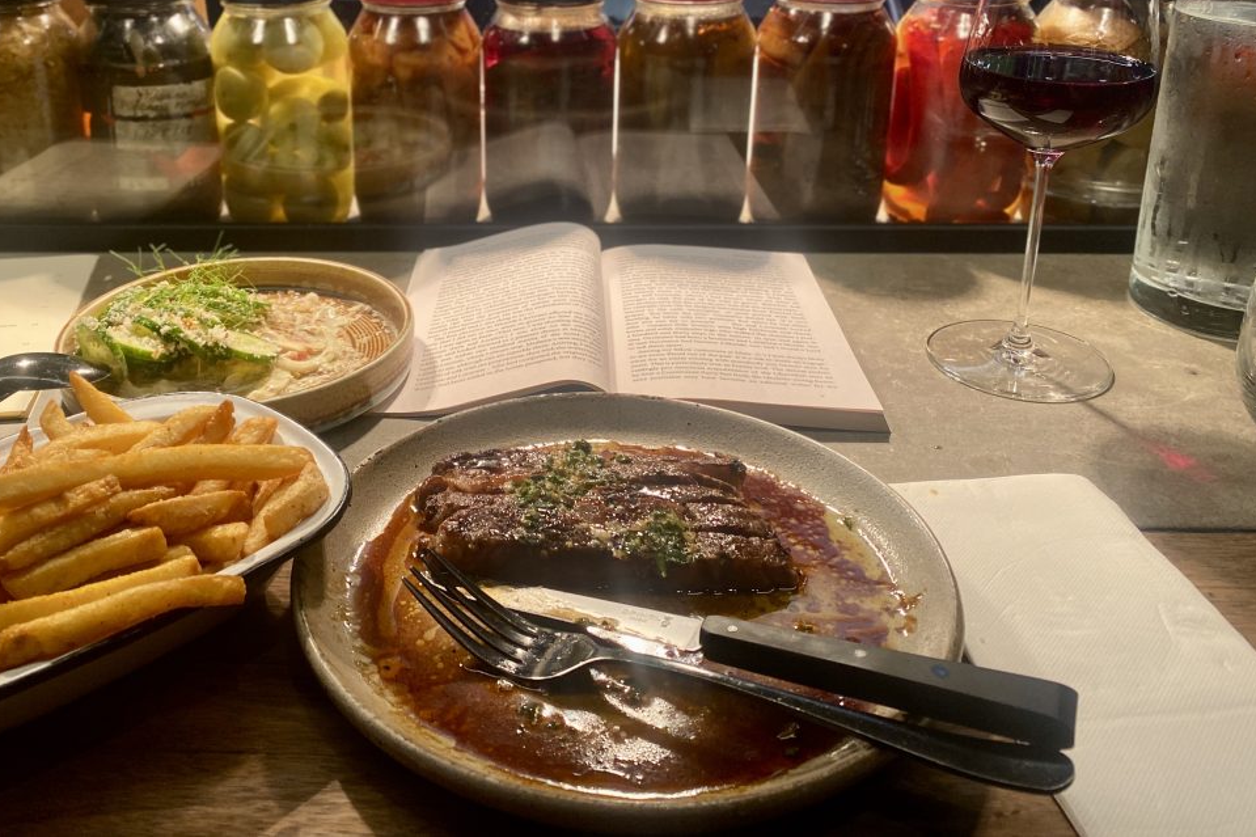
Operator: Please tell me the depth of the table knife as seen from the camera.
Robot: 46.8 cm.
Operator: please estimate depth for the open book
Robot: 75.0 cm.
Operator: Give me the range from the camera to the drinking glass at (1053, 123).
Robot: 68.5 cm.
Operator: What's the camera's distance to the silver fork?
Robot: 50.9 cm.
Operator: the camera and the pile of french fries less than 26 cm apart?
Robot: No.
